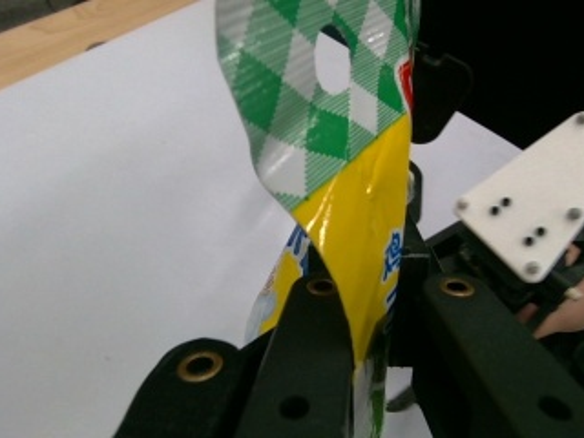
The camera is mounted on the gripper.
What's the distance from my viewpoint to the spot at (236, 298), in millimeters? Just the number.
301
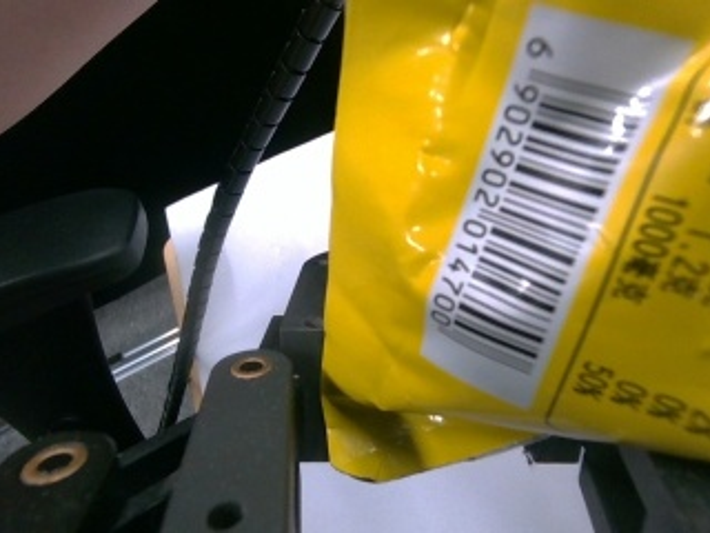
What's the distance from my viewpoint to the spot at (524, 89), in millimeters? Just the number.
58
